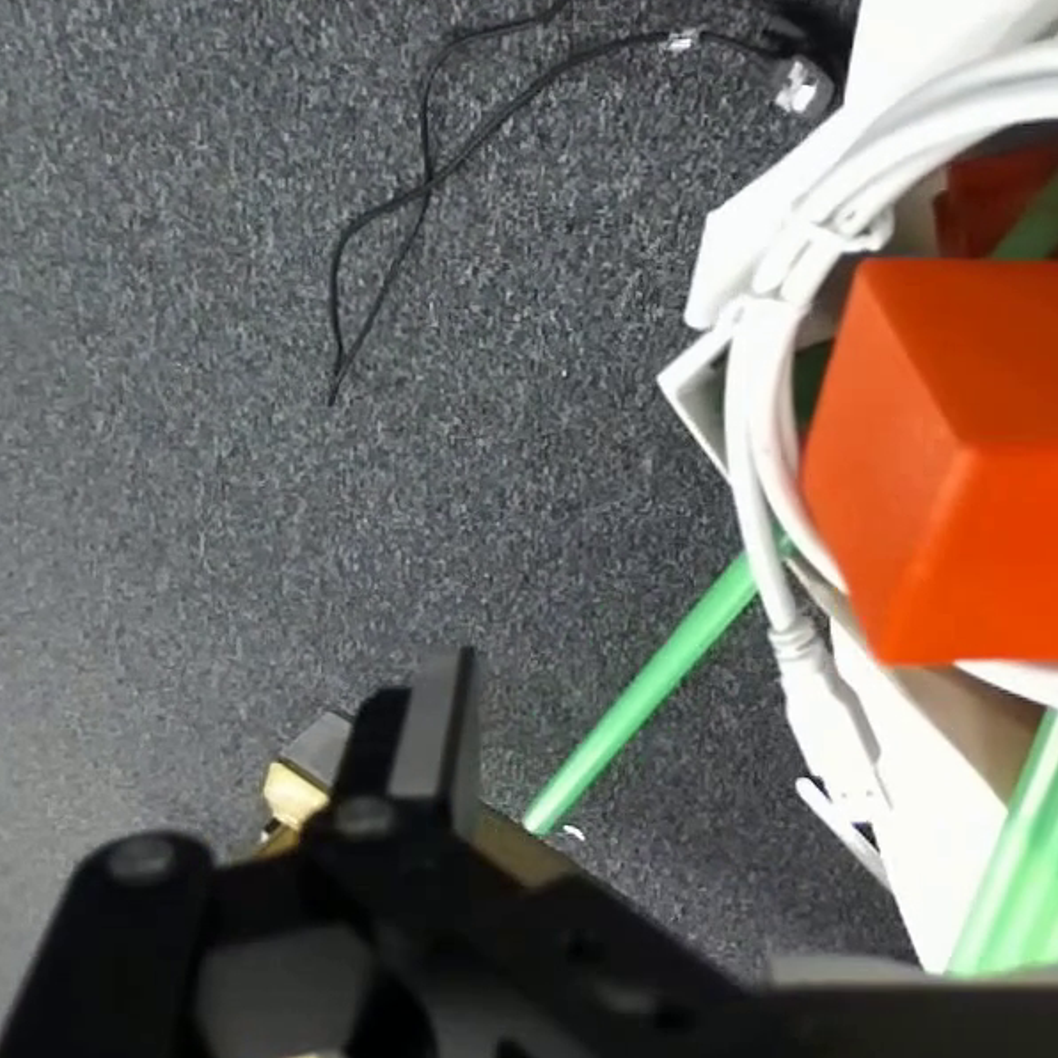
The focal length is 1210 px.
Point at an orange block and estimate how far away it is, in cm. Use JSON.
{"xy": [1035, 450], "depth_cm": 17.3}
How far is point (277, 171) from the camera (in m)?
1.45
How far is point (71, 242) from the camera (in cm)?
174.5
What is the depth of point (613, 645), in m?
1.56
